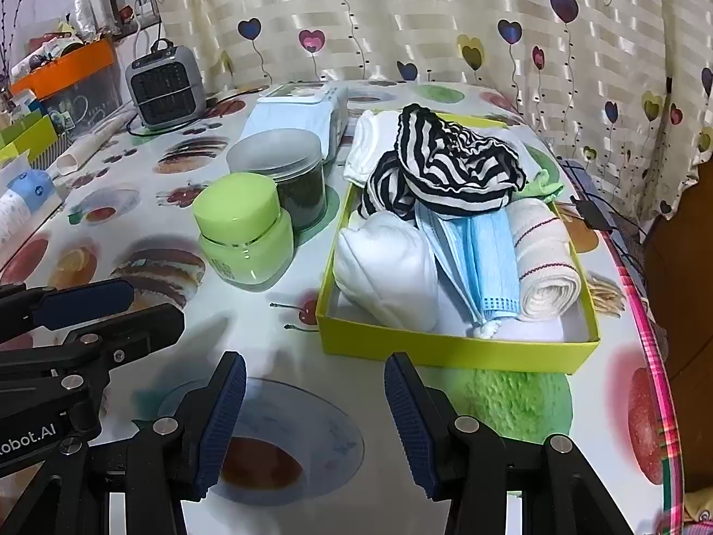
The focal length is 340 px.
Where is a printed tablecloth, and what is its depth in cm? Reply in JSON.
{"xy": [270, 339], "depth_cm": 19.2}
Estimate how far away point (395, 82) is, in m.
0.535
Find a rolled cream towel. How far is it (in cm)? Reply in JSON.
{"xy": [545, 260], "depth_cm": 14.6}
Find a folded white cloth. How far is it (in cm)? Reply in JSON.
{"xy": [366, 143], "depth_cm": 24.0}
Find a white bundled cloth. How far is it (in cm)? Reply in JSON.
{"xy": [388, 263], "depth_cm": 15.1}
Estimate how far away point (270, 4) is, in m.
0.485
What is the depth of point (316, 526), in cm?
11.9
